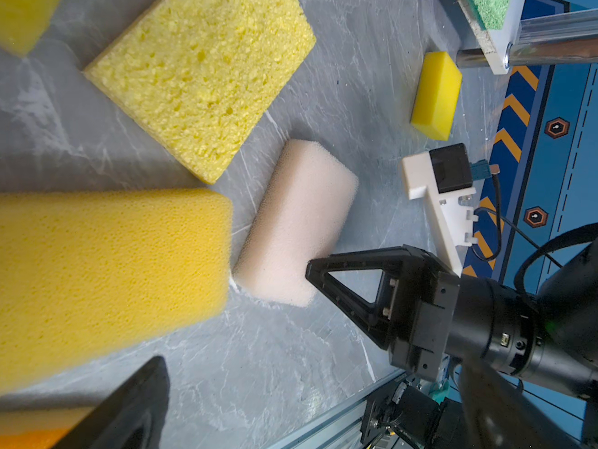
> Suppose a lens blur is added that grows stronger with distance from the camera. Which of the smooth pale sponge at (300,219) or the yellow smooth sponge at (76,274) would be more blurred?
the smooth pale sponge
> Moving the smooth pale sponge at (300,219) only sideways to close the gap with the yellow smooth sponge at (76,274), does it go left or right?
left
> If the arm drove the camera straight at either of the yellow smooth sponge at (76,274) or the smooth pale sponge at (300,219) at the same speed, which would leave less time to stop before impact?
the yellow smooth sponge
> Would sliding the yellow smooth sponge at (76,274) a little leftward in the image bring it nearer to the smooth pale sponge at (300,219)?
no
